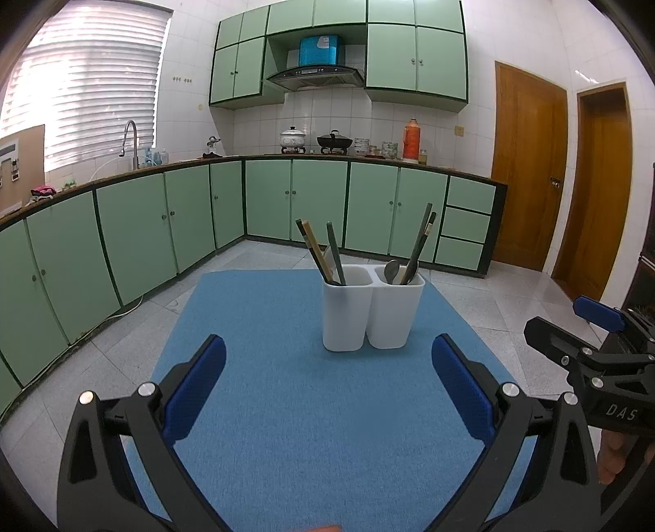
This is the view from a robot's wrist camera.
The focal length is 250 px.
From where this photo was taken, how far away is the surface at (508,390), in centimeters? Round it.
=> 6
From where this photo was taken, how far away is the white two-cup utensil holder at (371,311), in centimeters? Round it.
=> 37
From where this photo was taken, how far away is the blue mat at (311,409), in centimeters? Round it.
=> 29
From where this photo was taken, how far away is the kitchen cabinets at (135,229), in centimeters? Round it.
=> 110
From where this photo was taken, how far away is the surface at (221,125), in centimeters? Round it.
=> 220
From where this photo was taken, how far away is the surface at (486,275), in centimeters? Round it.
=> 187
Check whether the surface at (385,464) lies at a greater depth than the surface at (442,208). (yes/no)
=> No
Can you tell how far the surface at (305,458) is from the camera, in centimeters? Round it.
=> 22
